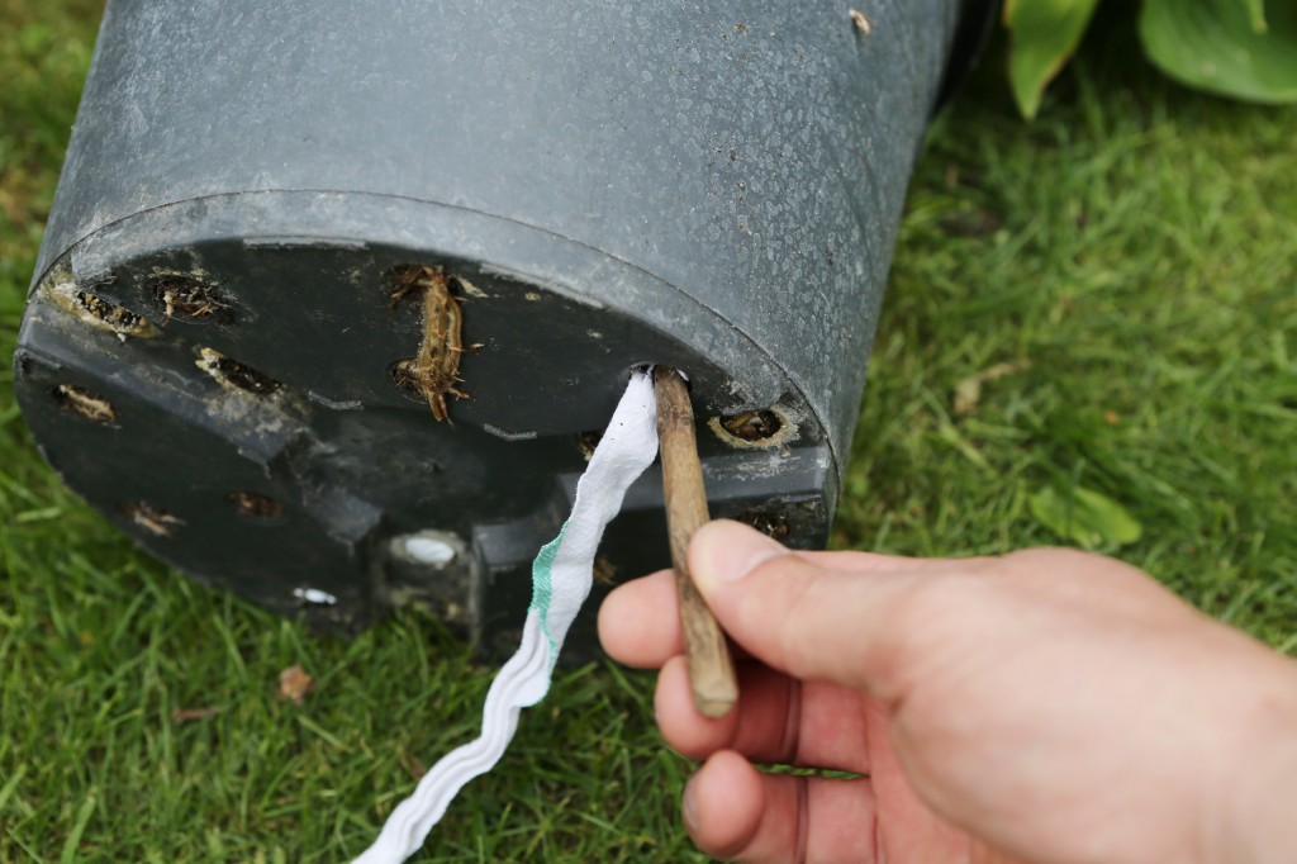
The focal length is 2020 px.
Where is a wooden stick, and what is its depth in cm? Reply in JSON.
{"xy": [680, 530], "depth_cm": 54.4}
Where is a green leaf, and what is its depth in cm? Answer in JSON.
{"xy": [1084, 517], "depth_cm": 77.6}
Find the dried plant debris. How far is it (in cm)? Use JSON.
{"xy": [435, 335], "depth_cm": 54.7}
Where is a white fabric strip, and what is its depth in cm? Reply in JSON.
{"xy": [540, 626], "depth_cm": 58.2}
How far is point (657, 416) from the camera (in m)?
0.56
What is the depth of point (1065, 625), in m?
0.50
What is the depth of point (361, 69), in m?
0.54
